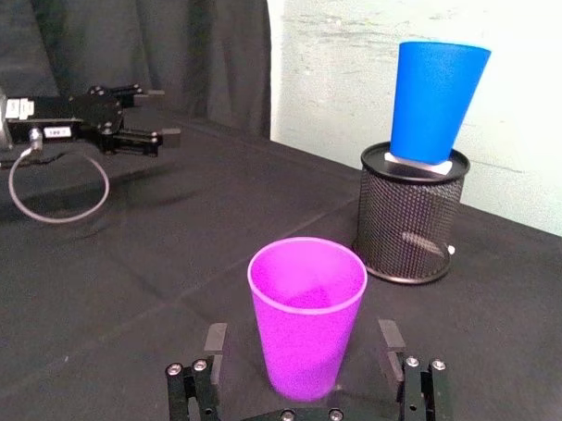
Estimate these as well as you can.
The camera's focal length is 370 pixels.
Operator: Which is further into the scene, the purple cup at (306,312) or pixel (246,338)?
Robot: Pixel (246,338)
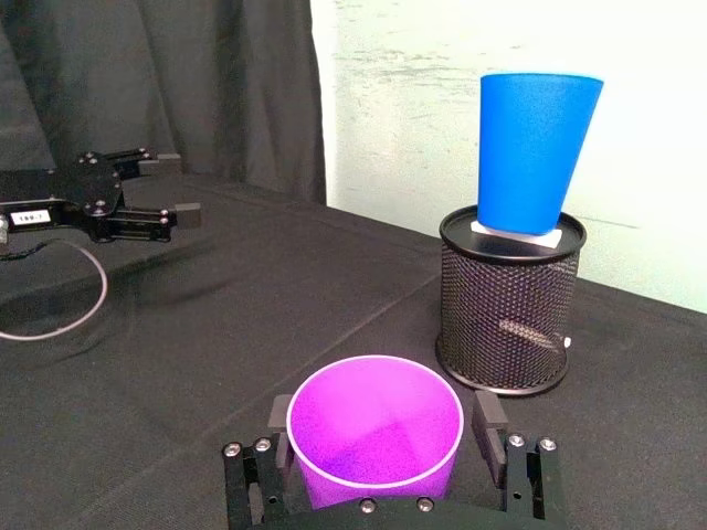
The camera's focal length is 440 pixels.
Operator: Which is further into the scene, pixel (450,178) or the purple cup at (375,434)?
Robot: Pixel (450,178)
